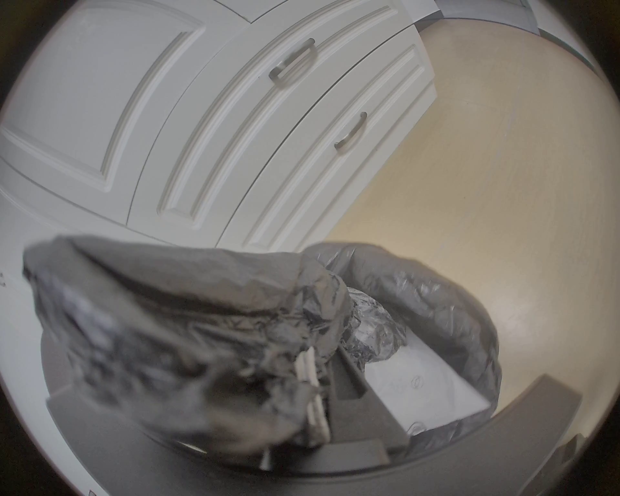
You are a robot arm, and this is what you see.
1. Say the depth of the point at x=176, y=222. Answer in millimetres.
257 millimetres.
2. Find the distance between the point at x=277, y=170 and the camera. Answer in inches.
11.8 inches.
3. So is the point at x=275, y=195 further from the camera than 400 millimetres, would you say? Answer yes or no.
No.
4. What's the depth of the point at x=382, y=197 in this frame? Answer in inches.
15.9 inches.
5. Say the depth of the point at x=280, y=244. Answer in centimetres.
41.2 centimetres.
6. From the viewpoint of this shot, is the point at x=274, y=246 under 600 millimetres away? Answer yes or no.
Yes.
